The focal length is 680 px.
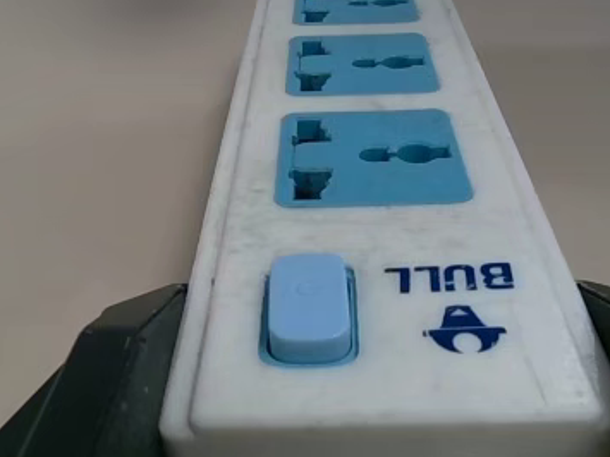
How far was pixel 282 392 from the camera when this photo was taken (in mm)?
79

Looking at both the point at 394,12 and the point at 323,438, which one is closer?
the point at 323,438

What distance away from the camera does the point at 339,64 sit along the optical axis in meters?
0.153

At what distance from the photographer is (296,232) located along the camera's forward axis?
104 millimetres

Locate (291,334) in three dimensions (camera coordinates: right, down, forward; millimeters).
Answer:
(-2, 13, 82)

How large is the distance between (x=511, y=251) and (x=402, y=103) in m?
0.050

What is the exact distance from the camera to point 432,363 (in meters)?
0.082

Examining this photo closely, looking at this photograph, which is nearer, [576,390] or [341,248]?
[576,390]

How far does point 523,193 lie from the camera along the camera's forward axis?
0.361ft

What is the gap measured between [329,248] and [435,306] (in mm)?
19

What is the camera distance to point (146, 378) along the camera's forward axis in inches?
3.05

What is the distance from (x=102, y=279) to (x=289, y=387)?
0.268ft

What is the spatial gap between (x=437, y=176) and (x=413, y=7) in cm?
8.3

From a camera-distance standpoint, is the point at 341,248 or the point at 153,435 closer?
the point at 153,435

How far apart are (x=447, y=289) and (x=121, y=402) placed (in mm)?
46

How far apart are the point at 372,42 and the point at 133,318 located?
0.105 metres

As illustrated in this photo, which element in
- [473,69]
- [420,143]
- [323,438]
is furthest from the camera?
[473,69]

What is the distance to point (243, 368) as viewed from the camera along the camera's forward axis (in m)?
0.082

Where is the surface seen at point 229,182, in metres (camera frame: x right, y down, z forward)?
(-0.013, -0.008, 0.118)

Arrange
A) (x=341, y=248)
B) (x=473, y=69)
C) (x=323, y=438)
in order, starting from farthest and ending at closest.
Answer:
(x=473, y=69)
(x=341, y=248)
(x=323, y=438)

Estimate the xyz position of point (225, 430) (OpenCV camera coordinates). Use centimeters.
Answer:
(-0.9, 2.3, 7.6)

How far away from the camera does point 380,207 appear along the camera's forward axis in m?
0.108

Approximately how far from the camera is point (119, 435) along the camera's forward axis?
6.7cm
